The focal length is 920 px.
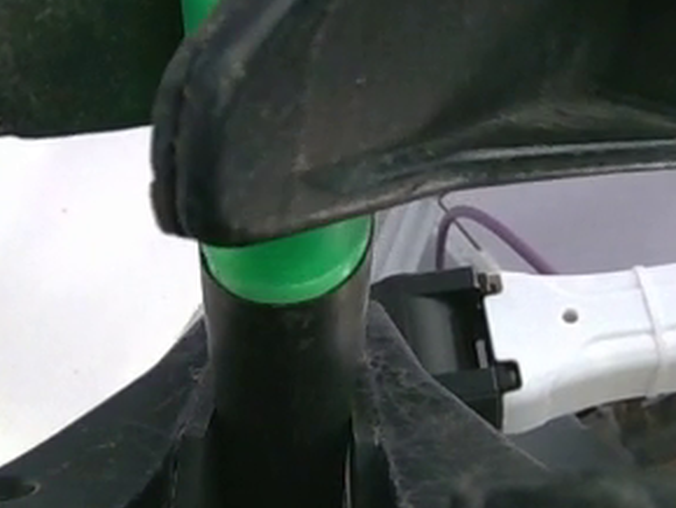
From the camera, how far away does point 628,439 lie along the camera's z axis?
0.777 metres

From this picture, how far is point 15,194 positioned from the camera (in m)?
0.445

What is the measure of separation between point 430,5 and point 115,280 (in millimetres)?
418

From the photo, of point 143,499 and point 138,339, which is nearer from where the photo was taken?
point 143,499

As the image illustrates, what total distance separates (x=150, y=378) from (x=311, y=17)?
5.6 cm

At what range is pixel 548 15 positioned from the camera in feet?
0.286

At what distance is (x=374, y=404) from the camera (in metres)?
0.096

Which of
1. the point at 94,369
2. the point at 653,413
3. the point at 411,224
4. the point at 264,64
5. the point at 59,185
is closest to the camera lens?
the point at 264,64

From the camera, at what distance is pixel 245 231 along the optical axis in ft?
0.217

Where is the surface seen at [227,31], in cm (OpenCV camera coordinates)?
(-0.7, -1.5, 6.0)

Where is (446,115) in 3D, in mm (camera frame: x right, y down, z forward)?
(10, -13, 83)

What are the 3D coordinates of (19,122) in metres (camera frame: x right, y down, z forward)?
(-0.026, -0.011, 0.074)

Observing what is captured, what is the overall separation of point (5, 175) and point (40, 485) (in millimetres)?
400

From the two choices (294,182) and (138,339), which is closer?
(294,182)

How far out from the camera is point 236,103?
0.198ft

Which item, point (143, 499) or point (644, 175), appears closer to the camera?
point (143, 499)

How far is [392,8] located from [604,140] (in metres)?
0.036

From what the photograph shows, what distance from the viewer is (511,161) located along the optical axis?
9.0 centimetres

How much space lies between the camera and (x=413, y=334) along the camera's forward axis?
1.348 ft

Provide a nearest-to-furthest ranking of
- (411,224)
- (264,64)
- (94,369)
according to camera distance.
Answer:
(264,64), (94,369), (411,224)

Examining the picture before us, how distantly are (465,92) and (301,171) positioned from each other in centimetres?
2.2

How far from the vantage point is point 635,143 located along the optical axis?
98mm

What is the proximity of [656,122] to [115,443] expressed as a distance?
66 millimetres
